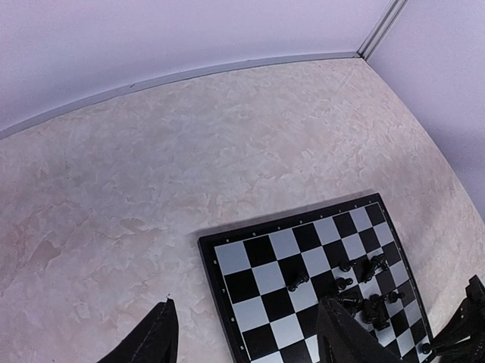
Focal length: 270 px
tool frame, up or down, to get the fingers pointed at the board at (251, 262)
down
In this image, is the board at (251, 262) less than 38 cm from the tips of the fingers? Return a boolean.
true
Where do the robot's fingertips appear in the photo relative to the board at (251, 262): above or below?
below
